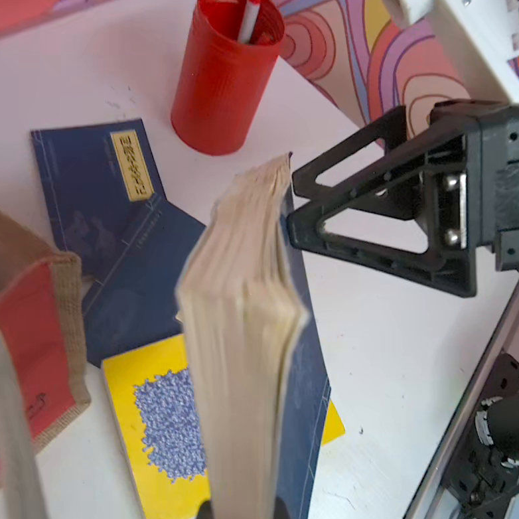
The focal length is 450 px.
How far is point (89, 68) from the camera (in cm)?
59.6
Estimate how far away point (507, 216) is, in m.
0.18
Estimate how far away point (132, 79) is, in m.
0.61
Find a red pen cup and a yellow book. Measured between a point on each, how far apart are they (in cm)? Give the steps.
Red pen cup: pixel (228, 69), depth ≈ 48.9 cm
Yellow book: pixel (148, 378), depth ≈ 40.6 cm
Difference in the image plane ≈ 30.8 cm
Depth difference = 48.9 − 40.6 = 8.3 cm
Straight-line distance = √(difference in the image plane² + depth difference²) = √(30.8² + 8.3²) = 31.9 cm
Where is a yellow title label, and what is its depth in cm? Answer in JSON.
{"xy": [131, 160], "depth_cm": 53.8}
